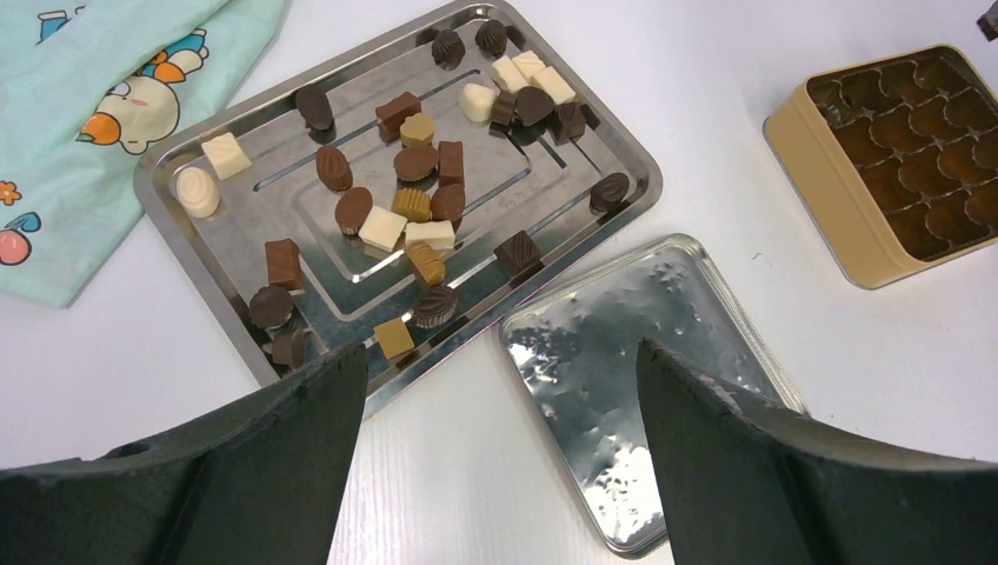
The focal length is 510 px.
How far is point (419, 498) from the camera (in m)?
0.331
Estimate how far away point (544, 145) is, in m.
0.431
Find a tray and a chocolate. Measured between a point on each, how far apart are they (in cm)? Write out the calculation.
Tray: pixel (531, 177), depth ≈ 41.9 cm
Chocolate: pixel (334, 171), depth ≈ 38.3 cm
Offset in the image plane ≈ 15.0 cm
Depth offset = 41.9 - 38.3 = 3.6 cm
Total distance = √(offset in the image plane² + depth offset²) = √(15.0² + 3.6²) = 15.4 cm
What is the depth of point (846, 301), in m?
0.422
